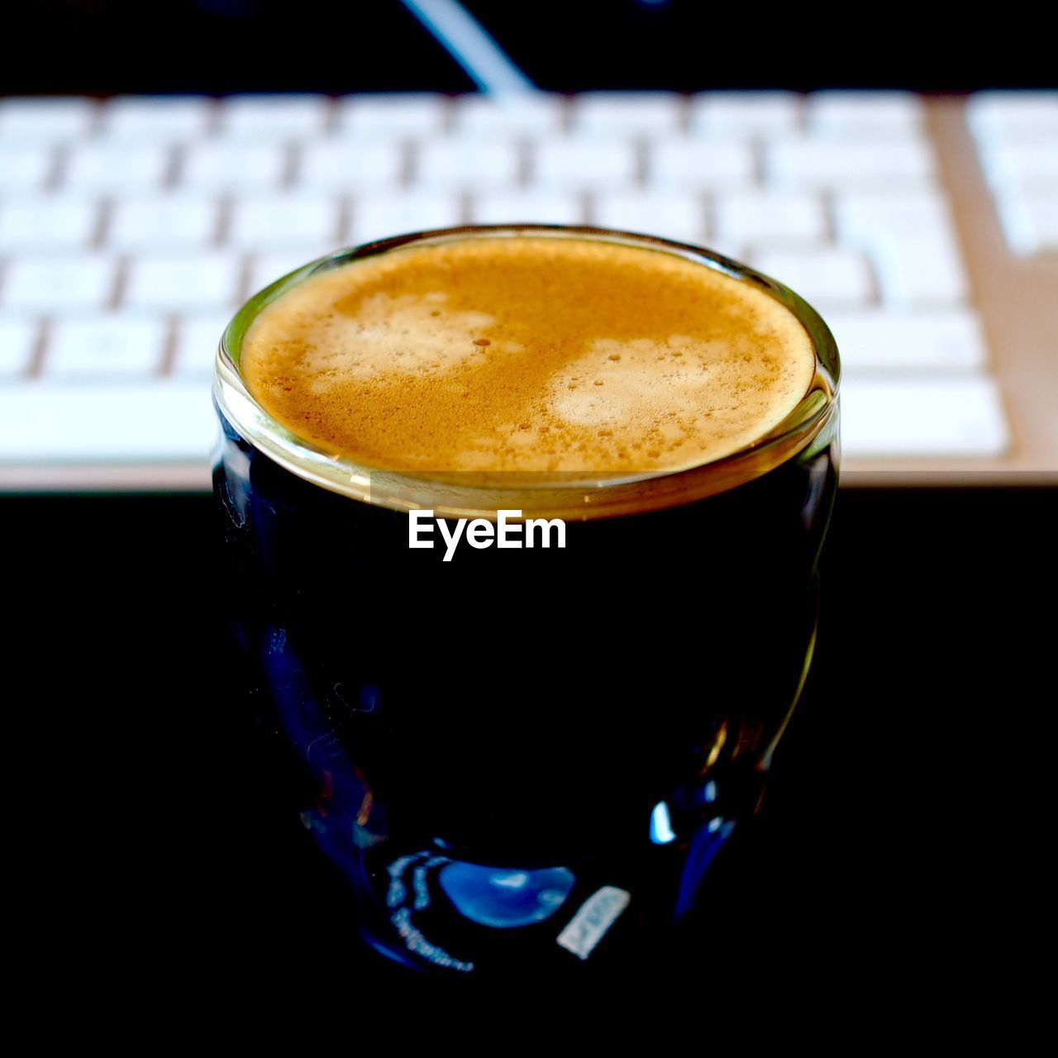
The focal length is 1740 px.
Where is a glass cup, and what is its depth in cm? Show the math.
Pixel: (526, 669)
Endpoints: (245, 686), (812, 649)
Apparent size = √((812 - 245)² + (686 - 649)²) = 568 px
True size ≈ 6.7 cm
Distance from the camera = focal length × true size / apparent size = 1740 × 6.7 / 568 = 20.5 cm
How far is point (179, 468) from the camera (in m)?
0.253
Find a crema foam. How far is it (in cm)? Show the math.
Pixel: (527, 358)
Endpoints: (244, 358), (811, 362)
Apparent size = √((811 - 244)² + (362 - 358)²) = 567 px
True size ≈ 6.7 cm
Distance from the camera = focal length × true size / apparent size = 1740 × 6.7 / 567 = 20.6 cm
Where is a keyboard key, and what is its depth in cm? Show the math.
Pixel: (922, 417)
Endpoints: (841, 417), (1004, 419)
Apparent size = √((1004 - 841)² + (419 - 417)²) = 163 px
True size ≈ 2.4 cm
Distance from the camera = focal length × true size / apparent size = 1740 × 2.4 / 163 = 25.6 cm
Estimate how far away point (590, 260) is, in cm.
22.7
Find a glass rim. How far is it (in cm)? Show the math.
Pixel: (526, 486)
Endpoints: (217, 405), (835, 401)
Apparent size = √((835 - 217)² + (405 - 401)²) = 618 px
True size ≈ 6.6 cm
Distance from the camera = focal length × true size / apparent size = 1740 × 6.6 / 618 = 18.6 cm
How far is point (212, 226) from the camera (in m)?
0.293
